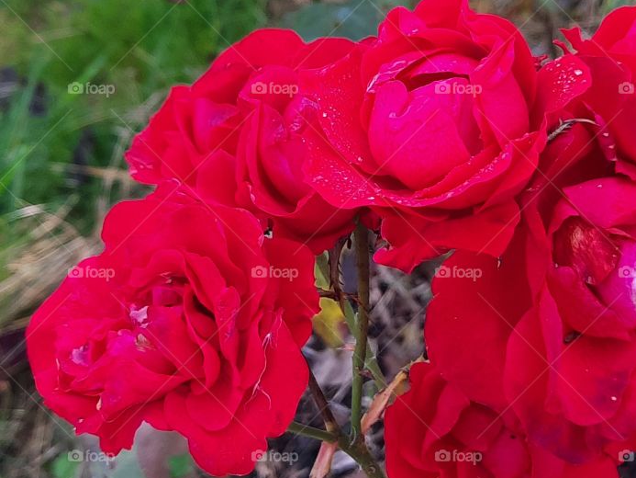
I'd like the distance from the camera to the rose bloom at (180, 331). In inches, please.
The depth is 11.0 inches.

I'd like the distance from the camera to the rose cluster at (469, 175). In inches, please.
The depth is 10.3 inches.

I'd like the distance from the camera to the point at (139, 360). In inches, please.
The depth is 10.8 inches.

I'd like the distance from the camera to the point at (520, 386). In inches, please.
The depth is 10.4 inches.

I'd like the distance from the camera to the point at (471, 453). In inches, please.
The depth is 11.6 inches.

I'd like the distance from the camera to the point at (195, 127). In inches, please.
The depth is 12.1 inches.

